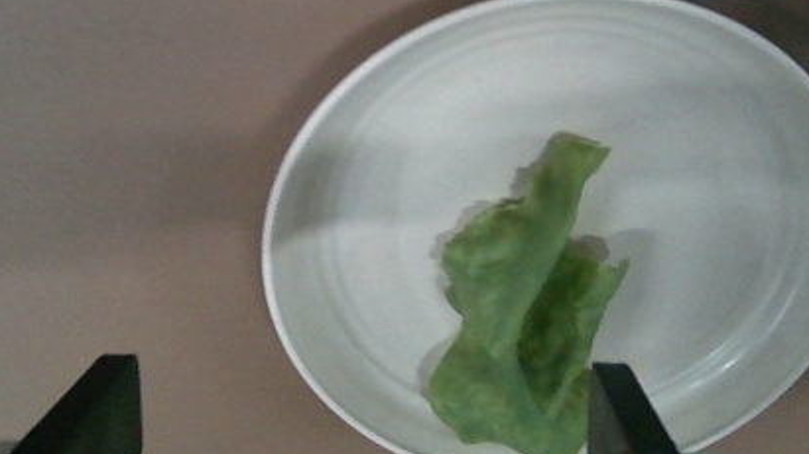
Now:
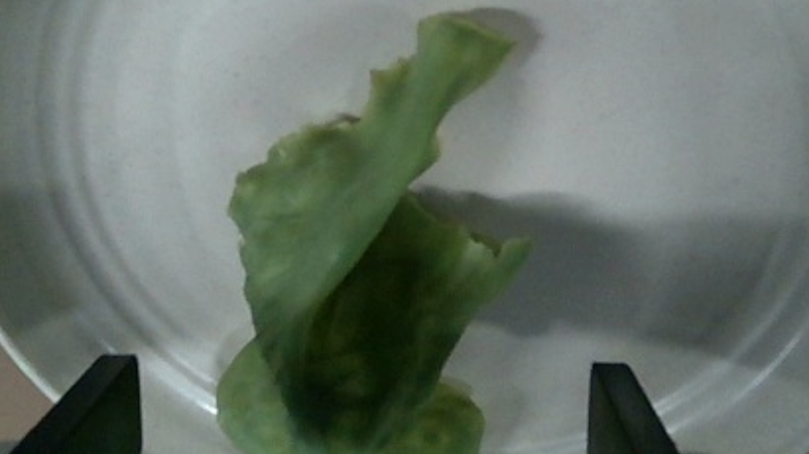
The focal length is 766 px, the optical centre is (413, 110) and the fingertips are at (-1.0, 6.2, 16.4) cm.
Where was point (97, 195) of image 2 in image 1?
[343, 270]
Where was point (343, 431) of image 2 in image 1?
[541, 386]
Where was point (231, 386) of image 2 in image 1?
[442, 381]
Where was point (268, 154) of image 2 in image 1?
[464, 229]
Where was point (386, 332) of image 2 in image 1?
[550, 325]
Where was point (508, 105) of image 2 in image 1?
[605, 182]
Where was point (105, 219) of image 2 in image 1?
[347, 284]
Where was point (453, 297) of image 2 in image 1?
[594, 297]
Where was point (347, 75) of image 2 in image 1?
[507, 176]
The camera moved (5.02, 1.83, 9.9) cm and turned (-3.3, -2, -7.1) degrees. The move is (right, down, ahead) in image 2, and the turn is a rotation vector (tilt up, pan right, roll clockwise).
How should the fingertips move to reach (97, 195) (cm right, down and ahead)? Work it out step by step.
Same point in image 1: (343, 270)
Lens distortion: small
Without the rotation = (343, 270) rotated by (3.3, 2, 7.1) degrees = (354, 216)
Parallax in x = 354 - 97 = 257 px
Pixels from centre = 354 - 413 = -59 px
Depth = (focal length * move right - pixels from centre * move ahead) / parallax = (766 * 5.02 - (-59) * 9.9) / 257 = (3845.32 - (-584.1)) / 257 = 4429.42 / 257 = 17.2 cm
Right of the camera = (x - centre x) * depth / focal length = (97 - 413) * 17.2 / 766 = -7.1 cm
Down from the camera = (y - centre y) * depth / focal length = (195 - 110) * 17.2 / 766 = 1.9 cm
Offset = (right, down, depth) - fingertips = (-7.1, 1.9, 17.2) - (-1.0, 6.2, 16.4) = (-6.1, -4.3, 0.8) cm
Between the fingers? no
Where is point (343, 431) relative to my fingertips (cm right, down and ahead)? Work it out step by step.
Same point in image 1: (541, 386)
Lens distortion: small
Without the rotation = (541, 386) rotated by (3.3, 2, 7.1) degrees = (534, 354)
Parallax in x = 534 - 343 = 191 px
Pixels from centre = 534 - 413 = 121 px
Depth = (focal length * move right - pixels from centre * move ahead) / parallax = (766 * 5.02 - 121 * 9.9) / 191 = (3845.32 - 1197.9) / 191 = 2647.42 / 191 = 13.9 cm
Right of the camera = (x - centre x) * depth / focal length = (343 - 413) * 13.9 / 766 = -1.3 cm
Down from the camera = (y - centre y) * depth / focal length = (431 - 110) * 13.9 / 766 = 5.8 cm
Offset = (right, down, depth) - fingertips = (-1.3, 5.8, 13.9) - (-1.0, 6.2, 16.4) = (-0.3, -0.4, -2.5) cm
Between the fingers? yes
